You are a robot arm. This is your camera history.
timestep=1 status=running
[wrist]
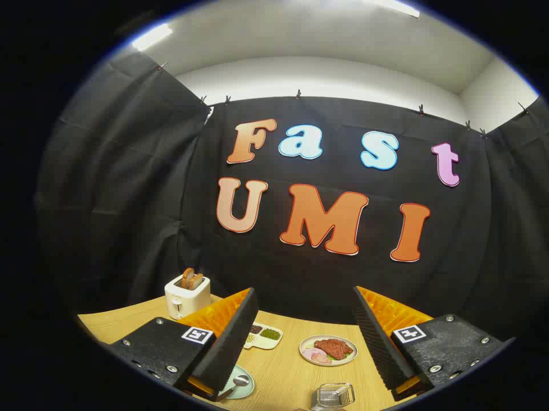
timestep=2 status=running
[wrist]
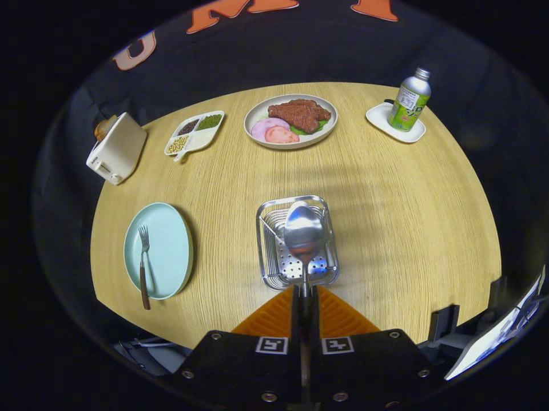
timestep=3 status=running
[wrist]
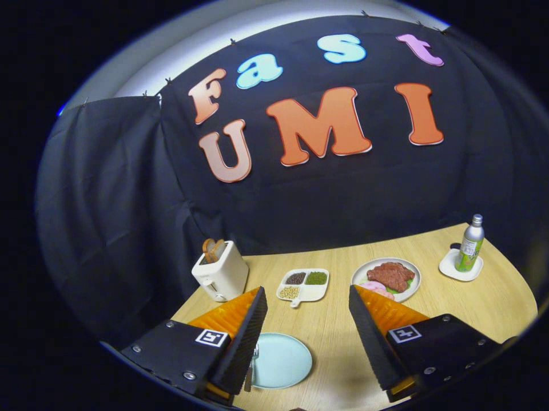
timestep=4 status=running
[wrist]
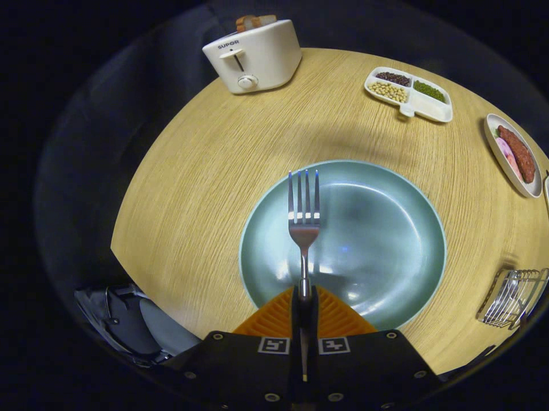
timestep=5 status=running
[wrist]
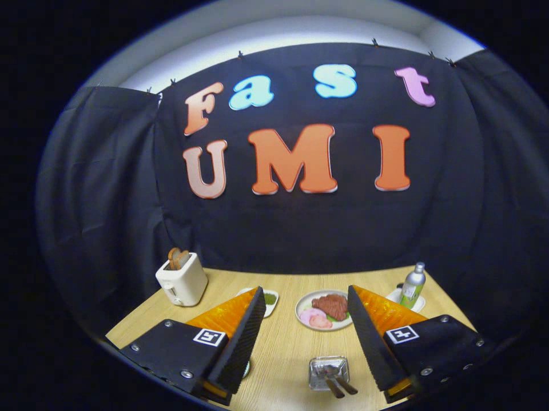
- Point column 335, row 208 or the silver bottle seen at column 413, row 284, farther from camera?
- point column 335, row 208
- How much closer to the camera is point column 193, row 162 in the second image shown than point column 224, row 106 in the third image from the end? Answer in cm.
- 39.8 centimeters
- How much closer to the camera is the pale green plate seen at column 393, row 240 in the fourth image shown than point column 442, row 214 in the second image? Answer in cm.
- 6.9 centimeters
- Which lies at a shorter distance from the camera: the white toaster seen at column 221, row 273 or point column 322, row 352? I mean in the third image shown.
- point column 322, row 352
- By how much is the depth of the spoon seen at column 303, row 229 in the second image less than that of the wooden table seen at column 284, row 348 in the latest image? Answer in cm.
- 21.2 centimeters
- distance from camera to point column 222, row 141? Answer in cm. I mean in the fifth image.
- 87.6 centimeters
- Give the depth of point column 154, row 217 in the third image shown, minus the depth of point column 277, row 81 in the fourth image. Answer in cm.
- 71.2 centimeters
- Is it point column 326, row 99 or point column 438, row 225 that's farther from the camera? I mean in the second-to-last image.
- point column 326, row 99
